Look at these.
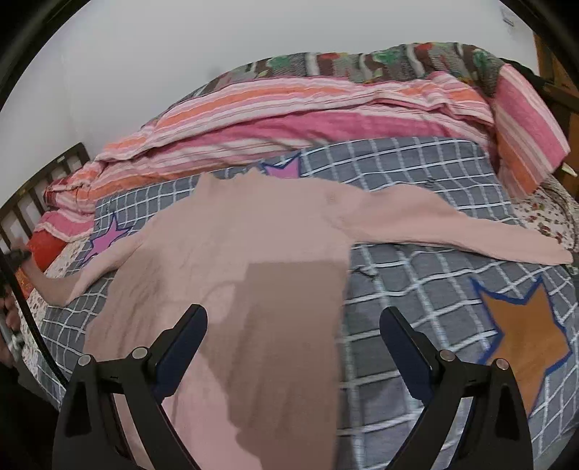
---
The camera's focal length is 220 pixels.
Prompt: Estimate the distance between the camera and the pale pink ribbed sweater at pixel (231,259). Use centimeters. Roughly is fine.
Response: About 27cm

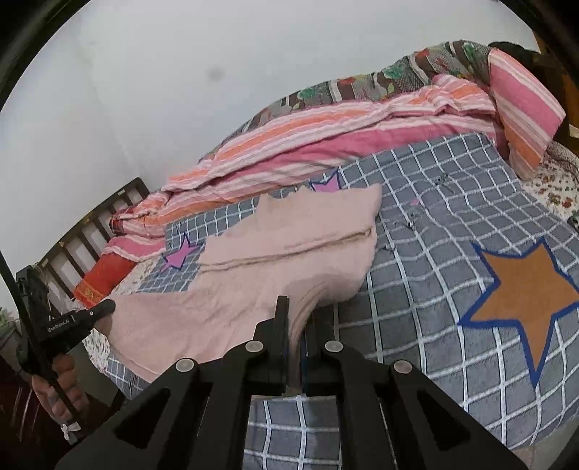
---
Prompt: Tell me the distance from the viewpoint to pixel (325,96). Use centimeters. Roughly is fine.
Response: About 54cm

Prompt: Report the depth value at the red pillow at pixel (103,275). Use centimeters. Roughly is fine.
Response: About 69cm

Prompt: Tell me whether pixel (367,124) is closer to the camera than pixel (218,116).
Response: Yes

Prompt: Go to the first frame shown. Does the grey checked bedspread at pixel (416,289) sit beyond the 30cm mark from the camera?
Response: No

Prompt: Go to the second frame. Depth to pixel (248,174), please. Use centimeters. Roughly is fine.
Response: About 58cm

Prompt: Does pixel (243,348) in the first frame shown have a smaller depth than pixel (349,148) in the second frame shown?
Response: Yes

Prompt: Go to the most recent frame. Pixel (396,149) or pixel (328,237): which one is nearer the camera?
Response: Pixel (328,237)

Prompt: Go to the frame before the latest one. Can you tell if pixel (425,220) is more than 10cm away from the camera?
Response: Yes

